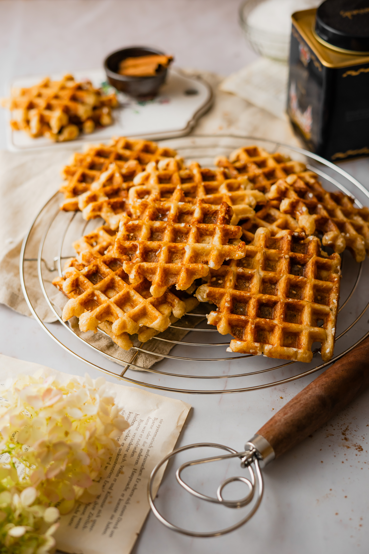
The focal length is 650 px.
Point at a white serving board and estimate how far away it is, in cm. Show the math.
Pixel: (131, 112)
Endpoints: (8, 128), (211, 100)
Apparent span = sqrt((211 - 8)^2 + (128 - 100)^2) = 205 px
Physical span: about 23.5 cm
Distance = focal length * physical span / apparent span = 650 * 23.5 / 205 = 74.5 cm
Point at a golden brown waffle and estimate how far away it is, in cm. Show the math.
Pixel: (276, 297)
Endpoints: (199, 299), (338, 296)
Apparent span = sqrt((338 - 199)^2 + (299 - 296)^2) = 139 px
Physical span: about 10.4 cm
Distance = focal length * physical span / apparent span = 650 * 10.4 / 139 = 48.6 cm
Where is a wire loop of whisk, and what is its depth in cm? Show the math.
Pixel: (218, 500)
Endpoints: (148, 497), (261, 478)
Apparent span = sqrt((261 - 148)^2 + (497 - 478)^2) = 115 px
Physical span: about 7.3 cm
Distance = focal length * physical span / apparent span = 650 * 7.3 / 115 = 41.3 cm
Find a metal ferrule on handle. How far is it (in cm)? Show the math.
Pixel: (259, 451)
Endpoints: (242, 466), (268, 442)
Apparent span = sqrt((268 - 242)^2 + (466 - 442)^2) = 35 px
Physical span: about 2.3 cm
Distance = focal length * physical span / apparent span = 650 * 2.3 / 35 = 42.7 cm
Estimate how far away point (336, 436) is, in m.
0.453
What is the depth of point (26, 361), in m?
0.504
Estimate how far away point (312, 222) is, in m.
0.525
